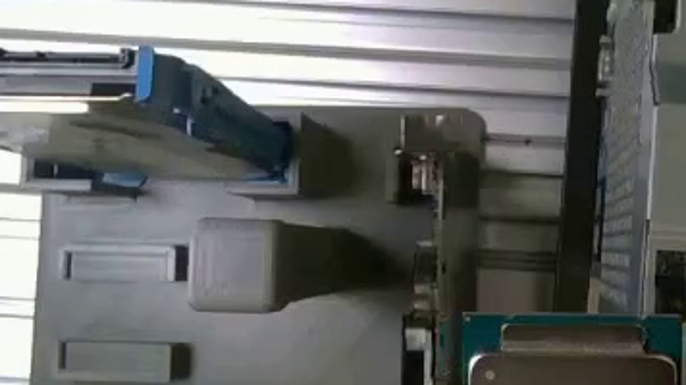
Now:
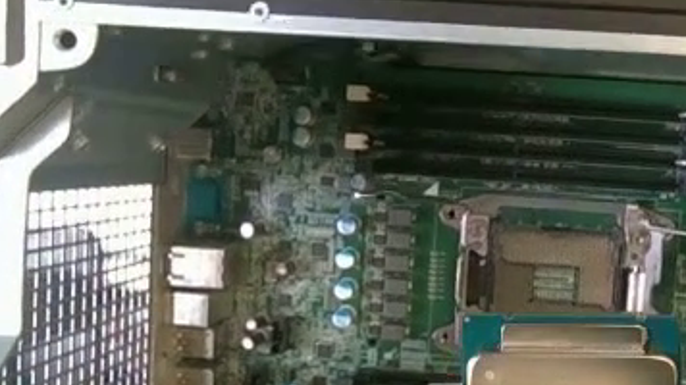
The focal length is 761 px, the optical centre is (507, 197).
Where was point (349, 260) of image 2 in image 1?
out of view
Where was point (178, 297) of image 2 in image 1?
hidden
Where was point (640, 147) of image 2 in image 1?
out of view
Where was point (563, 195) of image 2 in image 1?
out of view
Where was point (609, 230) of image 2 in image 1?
out of view
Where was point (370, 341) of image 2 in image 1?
out of view
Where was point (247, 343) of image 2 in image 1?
hidden
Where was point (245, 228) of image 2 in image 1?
hidden
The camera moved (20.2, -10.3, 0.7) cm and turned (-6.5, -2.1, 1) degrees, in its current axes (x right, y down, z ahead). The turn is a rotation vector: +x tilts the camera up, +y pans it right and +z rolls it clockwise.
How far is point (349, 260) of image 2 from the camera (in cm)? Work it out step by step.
In image 1: out of view, so can't triangulate
Depth by eye: about 33.5 cm
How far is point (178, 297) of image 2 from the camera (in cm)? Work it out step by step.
In image 1: hidden, so can't triangulate
Depth by eye: about 31.8 cm
